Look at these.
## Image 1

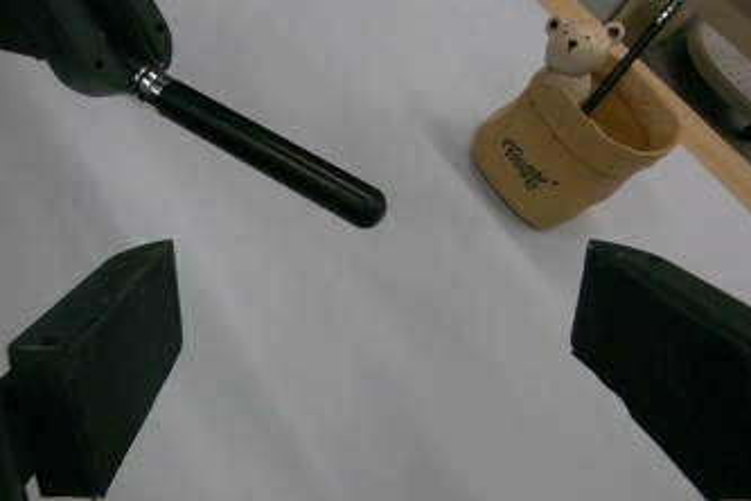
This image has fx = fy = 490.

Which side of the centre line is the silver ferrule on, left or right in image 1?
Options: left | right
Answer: left
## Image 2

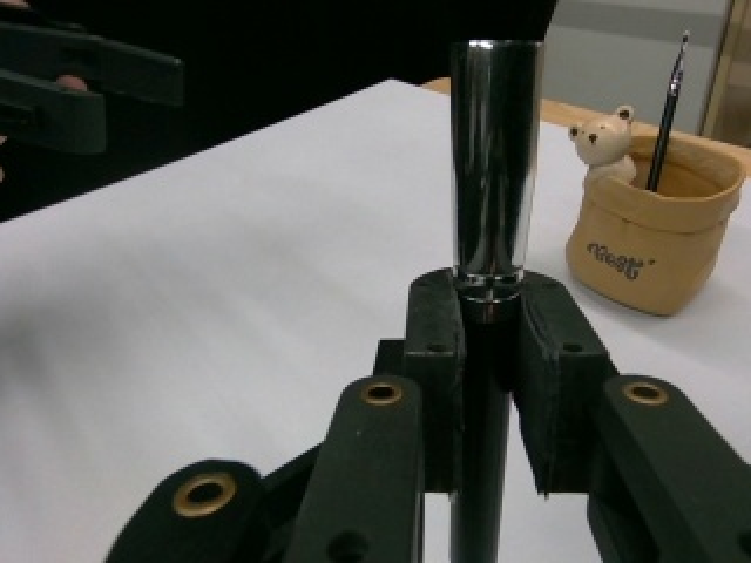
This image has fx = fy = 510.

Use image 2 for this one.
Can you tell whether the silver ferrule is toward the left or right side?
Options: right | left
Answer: right
